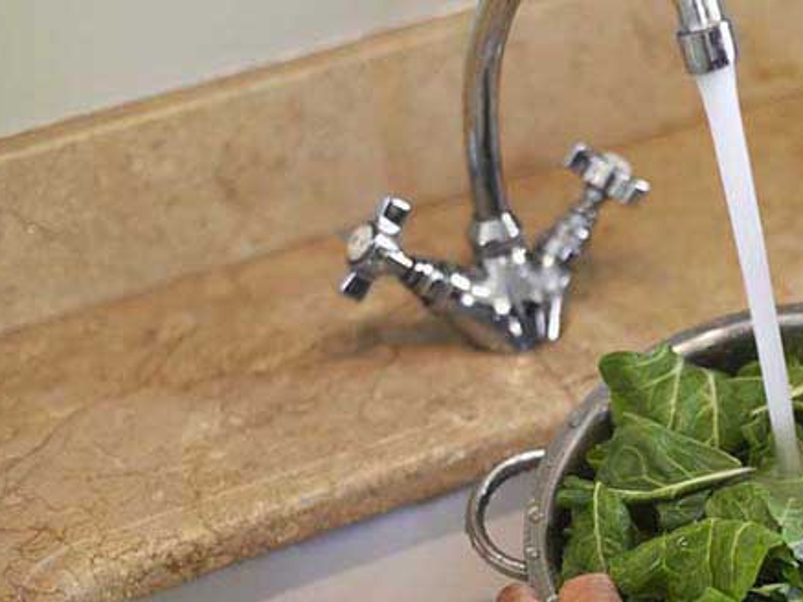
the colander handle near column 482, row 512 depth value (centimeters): 114
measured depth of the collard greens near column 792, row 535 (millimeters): 1072
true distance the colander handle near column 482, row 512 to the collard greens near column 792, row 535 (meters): 0.16
